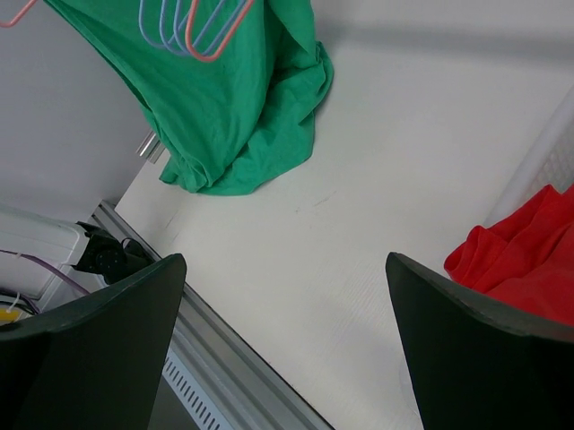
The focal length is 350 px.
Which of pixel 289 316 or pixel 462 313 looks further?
pixel 289 316

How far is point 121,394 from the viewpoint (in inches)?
3.69

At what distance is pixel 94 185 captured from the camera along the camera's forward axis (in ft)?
2.718

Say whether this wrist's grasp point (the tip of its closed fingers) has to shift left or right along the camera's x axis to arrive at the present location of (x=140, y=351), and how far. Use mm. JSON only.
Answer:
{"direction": "left", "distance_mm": 43}

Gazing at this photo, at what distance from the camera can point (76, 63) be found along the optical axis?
699 millimetres

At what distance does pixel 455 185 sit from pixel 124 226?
0.662 meters

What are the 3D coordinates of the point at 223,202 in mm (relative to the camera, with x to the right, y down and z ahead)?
(-116, -30, 634)

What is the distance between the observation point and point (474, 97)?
1.528 ft

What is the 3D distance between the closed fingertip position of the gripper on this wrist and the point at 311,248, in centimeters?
35.6

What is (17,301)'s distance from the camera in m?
0.773

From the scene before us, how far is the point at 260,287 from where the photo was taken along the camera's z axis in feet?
1.715

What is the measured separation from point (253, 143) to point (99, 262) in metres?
0.314

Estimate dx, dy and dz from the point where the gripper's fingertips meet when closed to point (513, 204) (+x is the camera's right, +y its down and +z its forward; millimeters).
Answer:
(196, -31, 151)

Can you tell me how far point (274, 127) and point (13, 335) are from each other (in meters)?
0.566

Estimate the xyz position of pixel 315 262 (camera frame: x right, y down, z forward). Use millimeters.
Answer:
(38, 59, 491)

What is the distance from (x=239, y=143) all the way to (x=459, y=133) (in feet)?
1.112

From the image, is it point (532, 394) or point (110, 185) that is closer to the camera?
point (532, 394)

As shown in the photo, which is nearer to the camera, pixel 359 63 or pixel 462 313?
pixel 462 313

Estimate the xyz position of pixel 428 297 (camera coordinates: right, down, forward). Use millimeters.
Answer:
(43, 24, 106)

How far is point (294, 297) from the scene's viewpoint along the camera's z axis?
486mm

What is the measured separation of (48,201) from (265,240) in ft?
1.805

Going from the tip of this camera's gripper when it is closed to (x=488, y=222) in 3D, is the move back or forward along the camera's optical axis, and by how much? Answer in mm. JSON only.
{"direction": "forward", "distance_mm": 154}

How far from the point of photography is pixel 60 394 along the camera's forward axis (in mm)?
70

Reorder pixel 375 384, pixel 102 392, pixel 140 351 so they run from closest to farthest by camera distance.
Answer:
pixel 102 392
pixel 140 351
pixel 375 384

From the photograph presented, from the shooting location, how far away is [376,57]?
1.914 ft

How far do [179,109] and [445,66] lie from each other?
0.407 m

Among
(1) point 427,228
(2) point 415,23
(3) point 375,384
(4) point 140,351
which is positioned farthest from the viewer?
(2) point 415,23
